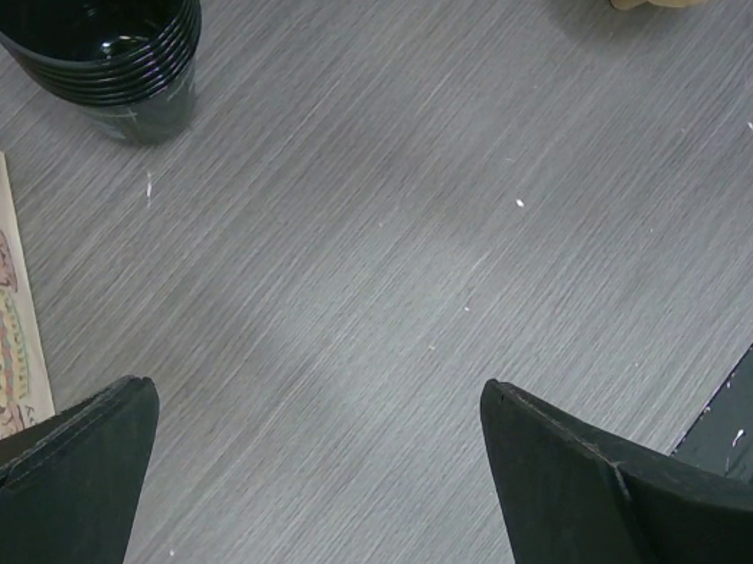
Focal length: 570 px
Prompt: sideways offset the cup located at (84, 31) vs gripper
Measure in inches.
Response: left 5.1 inches

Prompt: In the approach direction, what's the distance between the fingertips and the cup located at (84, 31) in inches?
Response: roughly 9.3 inches

